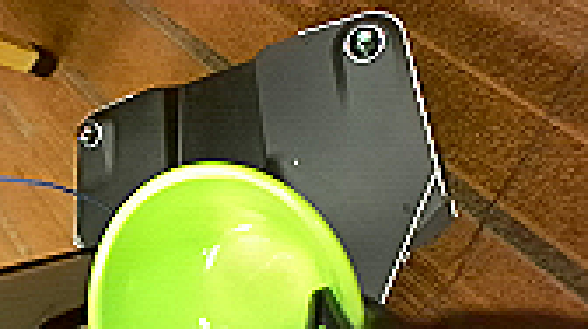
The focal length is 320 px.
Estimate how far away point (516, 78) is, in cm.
61.1
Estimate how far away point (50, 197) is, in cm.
106.5
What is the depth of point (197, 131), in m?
0.559
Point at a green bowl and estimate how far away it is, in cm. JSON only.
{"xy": [218, 253], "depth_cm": 16.2}
